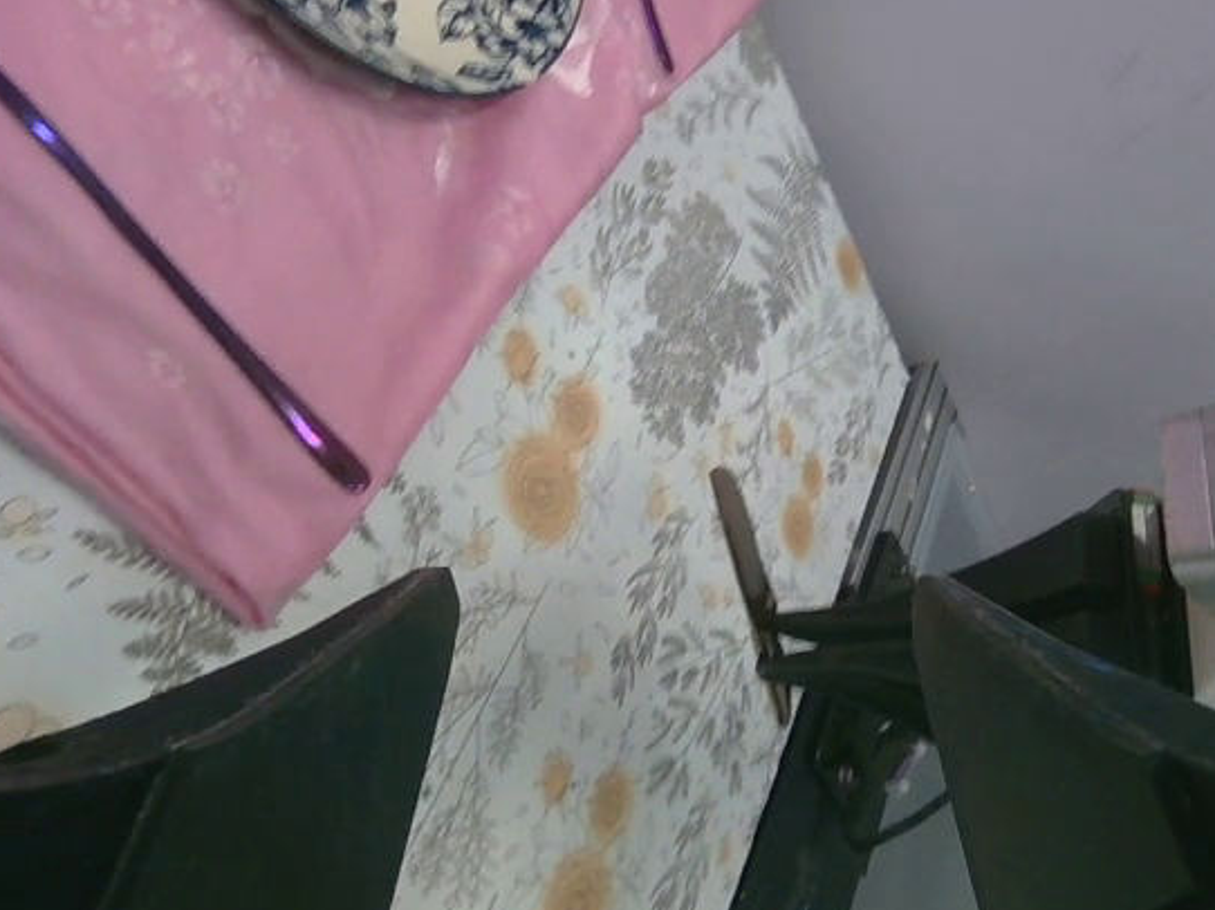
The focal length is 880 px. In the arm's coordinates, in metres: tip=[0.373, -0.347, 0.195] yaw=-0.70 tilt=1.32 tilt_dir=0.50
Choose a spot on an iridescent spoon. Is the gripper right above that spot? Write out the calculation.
Iridescent spoon: at (310, 431)
Spot straight below the gripper: (183, 633)
Offset right in the image: about 0.027 m
Offset up in the image: about 0.066 m
Image right, in the arm's axes = (cos(yaw), sin(yaw)) = (cos(-0.70), sin(-0.70)) = (0.765, -0.644)
Image up, in the arm's axes = (-sin(yaw), cos(yaw)) = (0.644, 0.765)
Move = offset right * image right + offset up * image up = 0.027 * (0.765, -0.644) + 0.066 * (0.644, 0.765) = (0.063, 0.033) m
Goal = tip + move = (0.373, -0.347) + (0.063, 0.033) = (0.436, -0.314) m
Distance to move = sqrt(0.063^2 + 0.033^2) = 0.071 m
Lined up (within 0.02 m)? 0.071 >= 0.02, so no
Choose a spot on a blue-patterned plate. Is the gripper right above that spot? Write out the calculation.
Blue-patterned plate: at (444, 16)
Spot straight below the gripper: (183, 633)
Offset right in the image: about 0.051 m
Offset up in the image: about 0.234 m
Image right, in the arm's axes = (cos(yaw), sin(yaw)) = (cos(-0.70), sin(-0.70)) = (0.765, -0.644)
Image up, in the arm's axes = (-sin(yaw), cos(yaw)) = (0.644, 0.765)
Move = offset right * image right + offset up * image up = 0.051 * (0.765, -0.644) + 0.234 * (0.644, 0.765) = (0.190, 0.146) m
Goal = tip + move = (0.373, -0.347) + (0.190, 0.146) = (0.563, -0.201) m
Distance to move = sqrt(0.190^2 + 0.146^2) = 0.240 m
Lined up (within 0.02 m)? 0.240 >= 0.02, so no
